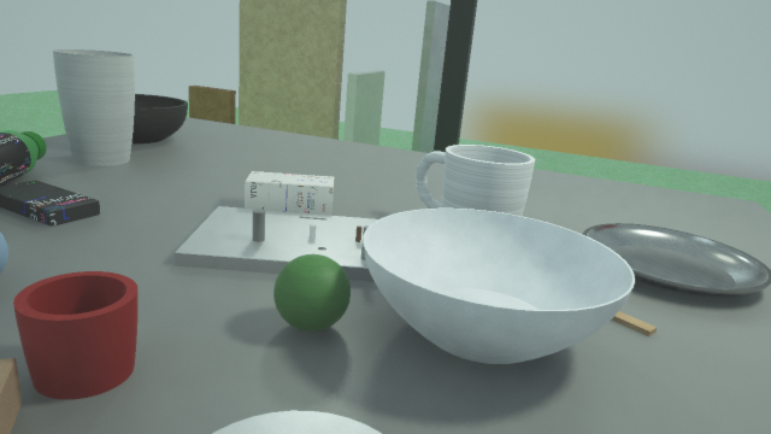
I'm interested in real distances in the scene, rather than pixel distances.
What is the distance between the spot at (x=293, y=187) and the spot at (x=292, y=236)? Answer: 0.076 m
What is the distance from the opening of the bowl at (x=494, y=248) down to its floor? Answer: 0.045 m
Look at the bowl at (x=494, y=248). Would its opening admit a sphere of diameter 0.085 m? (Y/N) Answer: Y
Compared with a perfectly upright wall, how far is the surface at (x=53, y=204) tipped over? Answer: 89 degrees
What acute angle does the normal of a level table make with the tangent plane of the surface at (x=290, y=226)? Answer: 90 degrees
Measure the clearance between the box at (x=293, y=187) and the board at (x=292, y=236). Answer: 0.010 m
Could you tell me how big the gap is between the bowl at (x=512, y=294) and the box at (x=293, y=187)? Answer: 0.136 m
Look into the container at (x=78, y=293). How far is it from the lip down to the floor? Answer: 0.036 m
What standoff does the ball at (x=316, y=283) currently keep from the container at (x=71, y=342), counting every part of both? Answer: 0.069 m
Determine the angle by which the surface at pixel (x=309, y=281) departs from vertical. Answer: 41 degrees
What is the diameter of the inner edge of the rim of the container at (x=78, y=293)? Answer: 0.039 m
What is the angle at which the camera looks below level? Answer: 18 degrees
